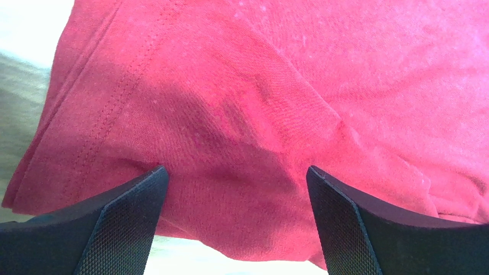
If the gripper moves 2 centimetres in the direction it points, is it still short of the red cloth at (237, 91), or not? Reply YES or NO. YES
